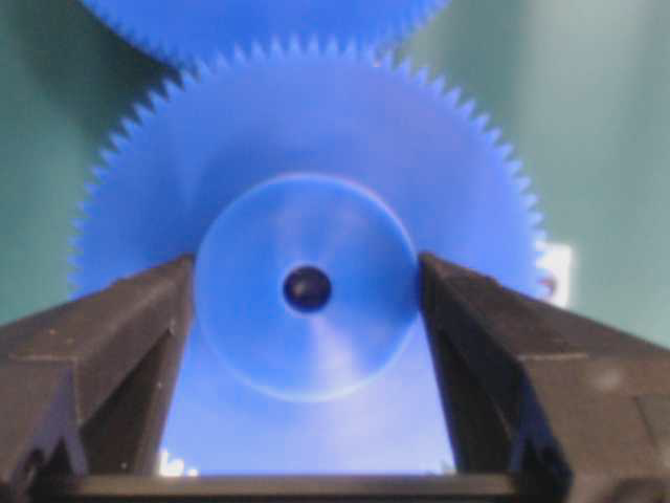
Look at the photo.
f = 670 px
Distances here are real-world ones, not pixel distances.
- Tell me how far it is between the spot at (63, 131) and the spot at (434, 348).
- 15.9 cm
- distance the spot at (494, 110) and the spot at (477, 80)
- 1.2 cm
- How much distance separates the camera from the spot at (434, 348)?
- 15.0 cm
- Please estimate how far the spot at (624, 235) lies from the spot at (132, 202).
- 17.6 cm
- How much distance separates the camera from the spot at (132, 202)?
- 16.0 cm
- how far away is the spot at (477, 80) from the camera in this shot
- 22.9 cm
